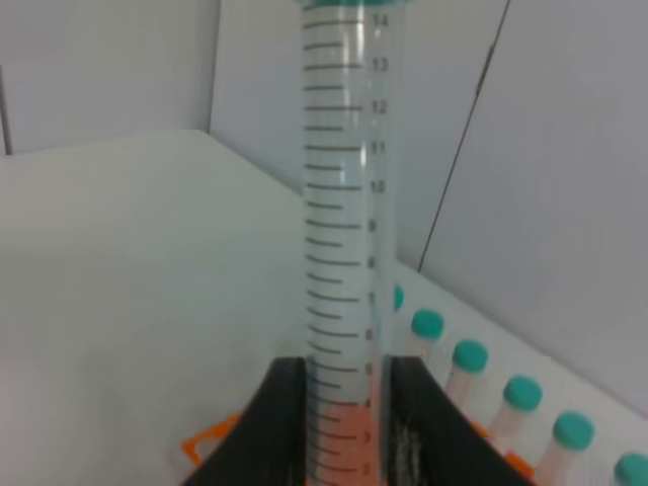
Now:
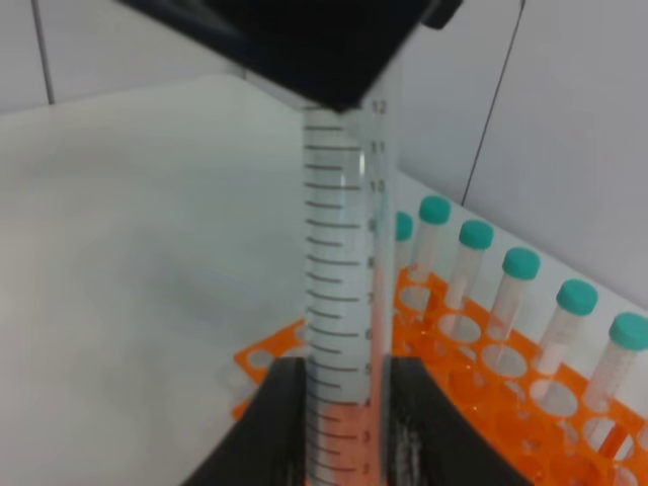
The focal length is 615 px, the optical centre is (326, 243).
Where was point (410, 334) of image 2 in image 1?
hidden
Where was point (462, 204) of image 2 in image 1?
[418, 269]
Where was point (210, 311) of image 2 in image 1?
[161, 385]
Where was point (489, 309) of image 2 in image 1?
[442, 382]
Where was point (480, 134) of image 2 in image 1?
[436, 204]
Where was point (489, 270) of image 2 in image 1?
[443, 340]
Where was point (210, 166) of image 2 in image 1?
[169, 224]
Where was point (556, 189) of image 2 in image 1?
[508, 263]
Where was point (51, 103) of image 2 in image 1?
[8, 154]
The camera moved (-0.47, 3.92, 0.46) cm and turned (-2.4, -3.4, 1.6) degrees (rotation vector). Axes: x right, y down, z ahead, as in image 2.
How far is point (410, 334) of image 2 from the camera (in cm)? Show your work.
Same point in image 1: hidden, so can't triangulate
Estimated depth ~ 42.9 cm
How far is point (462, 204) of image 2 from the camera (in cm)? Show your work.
Same point in image 1: (418, 269)
Lens distortion: small
Without the rotation = (418, 269) rotated by (2.4, 3.4, -1.6) degrees = (456, 240)
Shift in y = 240 - 204 = 36 px
Pixels from centre = 240 - 243 = -3 px
Depth = (focal length * move down - pixels from centre * move ahead) / shift = (615 * 3.92 - (-3) * 0.46) / 36 = (2410.8 - (-1.38)) / 36 = 2412.18 / 36 = 67.0 cm
